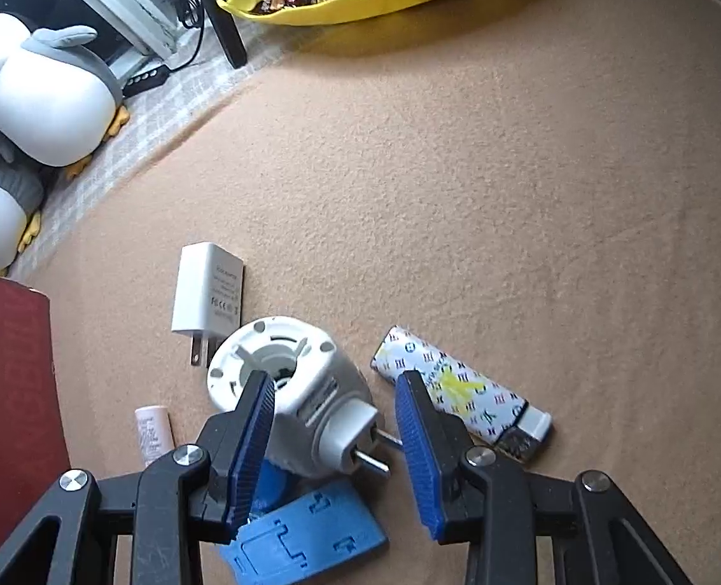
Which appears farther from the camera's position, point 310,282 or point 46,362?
point 46,362

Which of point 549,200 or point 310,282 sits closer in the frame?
point 549,200

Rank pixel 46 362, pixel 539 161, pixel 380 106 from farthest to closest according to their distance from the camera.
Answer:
pixel 46 362 > pixel 380 106 > pixel 539 161

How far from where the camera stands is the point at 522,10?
0.209 m

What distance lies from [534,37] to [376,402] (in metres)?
0.245

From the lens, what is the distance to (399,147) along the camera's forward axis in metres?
0.210

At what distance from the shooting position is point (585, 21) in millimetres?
191

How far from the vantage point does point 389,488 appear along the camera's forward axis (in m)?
0.166

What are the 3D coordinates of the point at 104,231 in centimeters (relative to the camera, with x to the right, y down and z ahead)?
(-21.9, -5.1, 28.4)

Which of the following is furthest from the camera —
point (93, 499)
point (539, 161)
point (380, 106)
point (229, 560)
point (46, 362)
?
point (46, 362)

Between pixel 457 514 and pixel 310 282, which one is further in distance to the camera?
pixel 310 282

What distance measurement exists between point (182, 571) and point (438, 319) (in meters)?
0.151

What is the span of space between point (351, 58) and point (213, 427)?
25.3 cm

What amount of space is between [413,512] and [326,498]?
40 mm

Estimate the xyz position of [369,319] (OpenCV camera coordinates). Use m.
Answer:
(0.004, 0.013, 0.190)

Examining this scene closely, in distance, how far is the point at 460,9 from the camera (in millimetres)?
225

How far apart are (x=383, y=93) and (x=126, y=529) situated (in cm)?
24.8

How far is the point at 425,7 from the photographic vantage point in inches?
9.27

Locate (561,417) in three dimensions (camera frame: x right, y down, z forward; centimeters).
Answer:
(8.9, 5.5, 15.0)

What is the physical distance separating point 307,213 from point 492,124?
117mm

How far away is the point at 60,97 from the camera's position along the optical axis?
0.838 ft

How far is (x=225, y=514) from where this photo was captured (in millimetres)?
65

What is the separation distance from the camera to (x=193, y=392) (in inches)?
8.33
